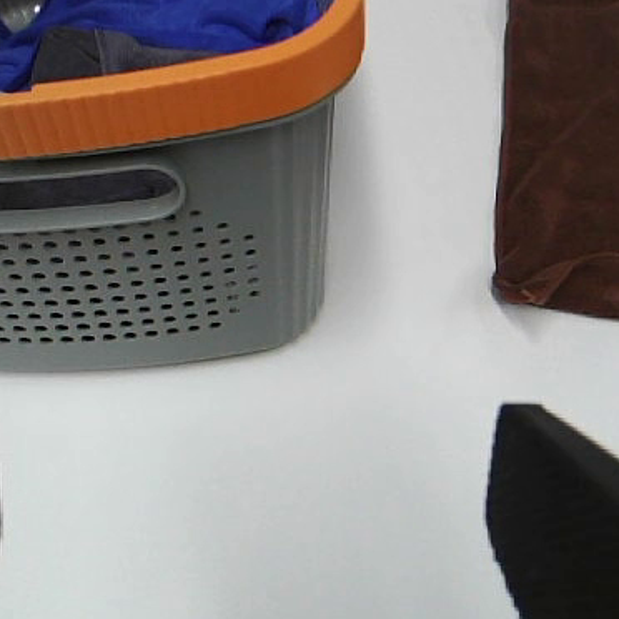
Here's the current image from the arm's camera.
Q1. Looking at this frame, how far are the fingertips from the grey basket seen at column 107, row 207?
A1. Around 22 centimetres.

